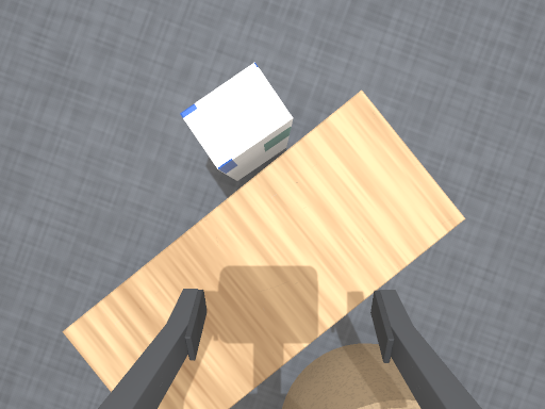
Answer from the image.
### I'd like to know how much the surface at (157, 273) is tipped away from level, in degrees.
0°.

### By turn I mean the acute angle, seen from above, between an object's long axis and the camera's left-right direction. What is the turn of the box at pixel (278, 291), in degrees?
39°.

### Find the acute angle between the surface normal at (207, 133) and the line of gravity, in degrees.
0°.

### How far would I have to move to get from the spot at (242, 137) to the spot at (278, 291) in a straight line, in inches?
3.6 inches.

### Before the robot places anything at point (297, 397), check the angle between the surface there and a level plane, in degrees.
89°.

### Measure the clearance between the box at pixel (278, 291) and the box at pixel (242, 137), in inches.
0.3 inches.

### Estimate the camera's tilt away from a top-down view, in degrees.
0°.

